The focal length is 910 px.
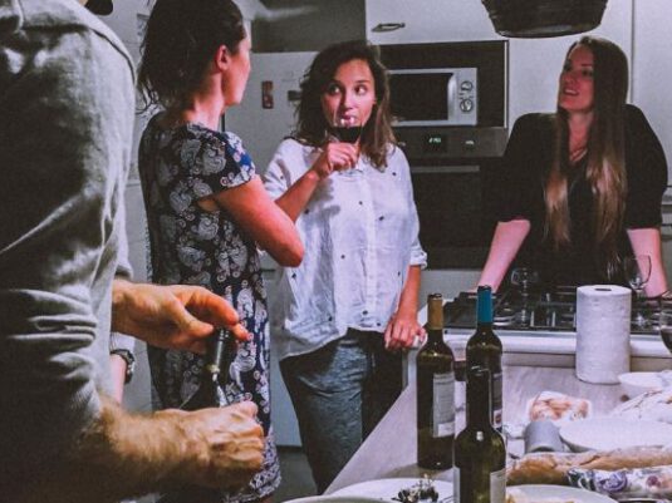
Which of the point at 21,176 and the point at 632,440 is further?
the point at 632,440

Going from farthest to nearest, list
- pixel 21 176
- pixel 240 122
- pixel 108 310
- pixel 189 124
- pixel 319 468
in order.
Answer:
pixel 240 122, pixel 319 468, pixel 189 124, pixel 108 310, pixel 21 176

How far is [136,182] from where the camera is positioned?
3512 mm

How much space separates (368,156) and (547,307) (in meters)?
0.71

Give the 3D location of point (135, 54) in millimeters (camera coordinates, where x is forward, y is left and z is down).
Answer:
(3509, 765, -752)

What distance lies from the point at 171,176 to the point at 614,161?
1486 millimetres

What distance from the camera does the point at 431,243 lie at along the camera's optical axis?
380 centimetres

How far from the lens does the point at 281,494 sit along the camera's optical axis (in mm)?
3616

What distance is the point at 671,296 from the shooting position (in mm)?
2663

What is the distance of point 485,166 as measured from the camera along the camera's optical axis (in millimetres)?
3759

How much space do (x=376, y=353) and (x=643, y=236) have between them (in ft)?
3.23

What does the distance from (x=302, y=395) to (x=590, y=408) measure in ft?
3.45

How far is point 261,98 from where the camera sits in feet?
13.0

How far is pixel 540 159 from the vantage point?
301 centimetres

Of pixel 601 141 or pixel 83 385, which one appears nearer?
pixel 83 385

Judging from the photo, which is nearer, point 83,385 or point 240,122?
point 83,385

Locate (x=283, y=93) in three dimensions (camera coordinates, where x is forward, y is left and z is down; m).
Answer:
(3.92, 0.23, -0.68)

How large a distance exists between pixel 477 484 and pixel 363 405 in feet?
5.10

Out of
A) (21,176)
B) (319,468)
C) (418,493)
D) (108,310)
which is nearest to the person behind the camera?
(21,176)

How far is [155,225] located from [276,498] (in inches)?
70.2

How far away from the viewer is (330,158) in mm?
2560

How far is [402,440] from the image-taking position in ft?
5.40

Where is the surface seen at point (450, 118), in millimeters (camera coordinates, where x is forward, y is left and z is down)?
(3710, -469, -546)
